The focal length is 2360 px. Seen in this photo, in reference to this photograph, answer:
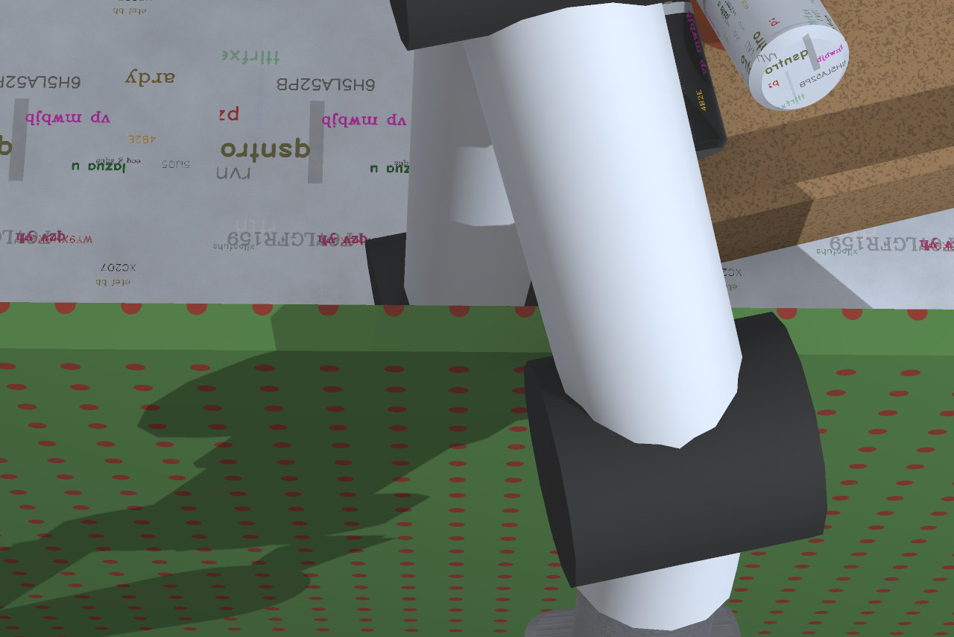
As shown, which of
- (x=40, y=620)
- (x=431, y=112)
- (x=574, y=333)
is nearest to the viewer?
(x=574, y=333)

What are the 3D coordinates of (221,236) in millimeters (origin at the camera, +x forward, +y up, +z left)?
(1533, 54, 166)

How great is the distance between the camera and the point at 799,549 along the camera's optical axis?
1244 millimetres

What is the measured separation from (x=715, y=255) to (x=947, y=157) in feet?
2.179

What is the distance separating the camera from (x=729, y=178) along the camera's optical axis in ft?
5.078

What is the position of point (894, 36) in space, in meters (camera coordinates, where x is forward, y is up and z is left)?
(1.586, 0.190, -0.280)

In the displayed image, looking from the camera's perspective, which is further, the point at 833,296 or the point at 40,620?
the point at 833,296

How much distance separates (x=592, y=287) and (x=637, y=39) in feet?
0.310

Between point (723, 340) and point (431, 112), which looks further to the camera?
point (431, 112)

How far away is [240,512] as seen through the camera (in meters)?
1.180

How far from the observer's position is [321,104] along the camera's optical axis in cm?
156.7

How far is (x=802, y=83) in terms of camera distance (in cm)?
146.0

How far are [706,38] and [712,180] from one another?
100 millimetres

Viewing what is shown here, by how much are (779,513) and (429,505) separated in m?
0.319

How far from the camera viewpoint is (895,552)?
1.249 meters

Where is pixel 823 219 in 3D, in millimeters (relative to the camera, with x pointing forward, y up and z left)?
(1504, 63, -221)

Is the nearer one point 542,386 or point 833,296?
point 542,386

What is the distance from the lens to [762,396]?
2.863 ft

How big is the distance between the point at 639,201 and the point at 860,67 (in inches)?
31.80

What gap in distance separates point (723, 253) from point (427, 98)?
0.616 m

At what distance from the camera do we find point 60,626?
1.421m

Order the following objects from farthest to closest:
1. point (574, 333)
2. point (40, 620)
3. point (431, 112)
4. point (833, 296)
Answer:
point (833, 296) > point (40, 620) > point (431, 112) > point (574, 333)

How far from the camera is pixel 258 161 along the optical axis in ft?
5.092
